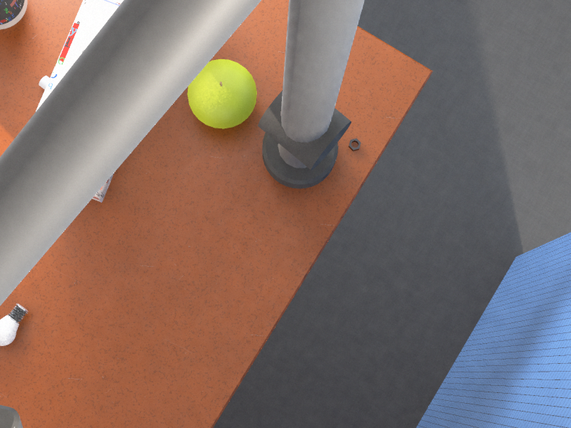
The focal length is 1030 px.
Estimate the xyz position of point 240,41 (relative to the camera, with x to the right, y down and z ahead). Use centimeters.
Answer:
(-5.4, -20.7, 123.3)

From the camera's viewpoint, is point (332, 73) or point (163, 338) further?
point (163, 338)

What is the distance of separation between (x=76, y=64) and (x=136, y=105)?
0.039 meters

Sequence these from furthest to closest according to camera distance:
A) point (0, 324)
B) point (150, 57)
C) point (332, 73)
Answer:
point (0, 324) → point (332, 73) → point (150, 57)

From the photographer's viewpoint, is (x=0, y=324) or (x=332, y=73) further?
(x=0, y=324)

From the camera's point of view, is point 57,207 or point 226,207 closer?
point 57,207

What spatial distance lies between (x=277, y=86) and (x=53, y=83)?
305 millimetres

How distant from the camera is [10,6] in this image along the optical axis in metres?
1.183

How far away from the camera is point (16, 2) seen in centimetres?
119.2

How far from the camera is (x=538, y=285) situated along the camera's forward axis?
5.057ft

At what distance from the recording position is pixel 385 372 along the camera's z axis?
1834mm

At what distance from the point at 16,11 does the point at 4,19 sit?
0.057 feet

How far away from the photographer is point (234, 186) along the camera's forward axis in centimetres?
120.6

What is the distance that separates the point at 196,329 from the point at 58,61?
1.138 feet

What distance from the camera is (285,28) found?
123.7cm

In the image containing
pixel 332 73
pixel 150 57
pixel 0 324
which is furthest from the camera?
pixel 0 324

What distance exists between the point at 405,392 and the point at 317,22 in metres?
1.243

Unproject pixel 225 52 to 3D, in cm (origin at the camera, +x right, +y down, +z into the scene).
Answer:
(-7.1, -19.3, 123.1)

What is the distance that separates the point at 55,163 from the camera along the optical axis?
51.6cm

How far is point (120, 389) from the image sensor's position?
3.828 ft

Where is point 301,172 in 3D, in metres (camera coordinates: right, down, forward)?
(0.018, -0.047, 1.175)

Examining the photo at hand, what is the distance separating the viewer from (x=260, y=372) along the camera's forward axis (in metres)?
1.828

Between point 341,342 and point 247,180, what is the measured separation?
2.302ft
